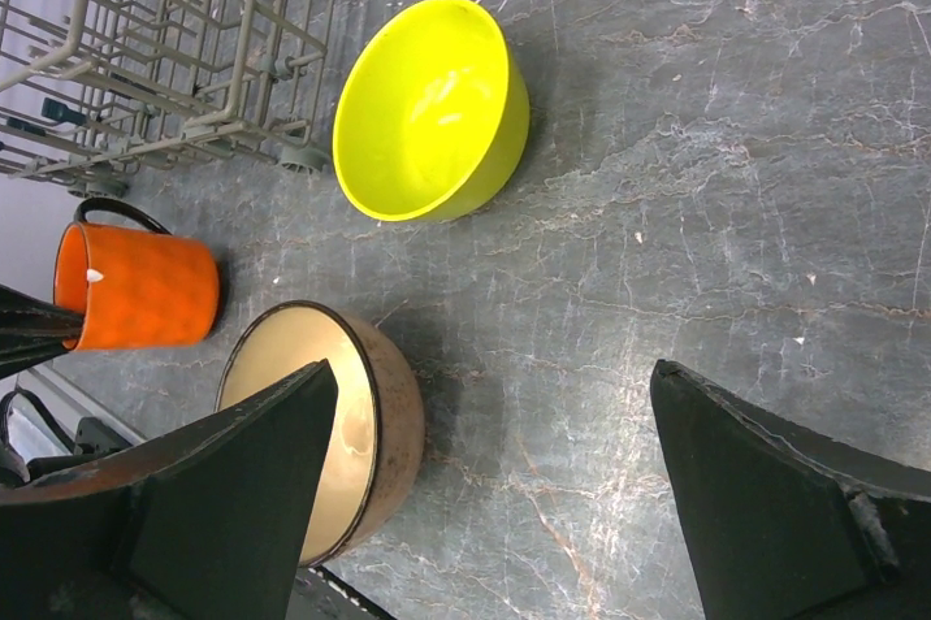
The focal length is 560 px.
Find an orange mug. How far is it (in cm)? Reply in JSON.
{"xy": [134, 278], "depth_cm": 37.0}
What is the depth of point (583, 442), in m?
0.26
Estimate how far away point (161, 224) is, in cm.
51.0
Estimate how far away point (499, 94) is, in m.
0.24
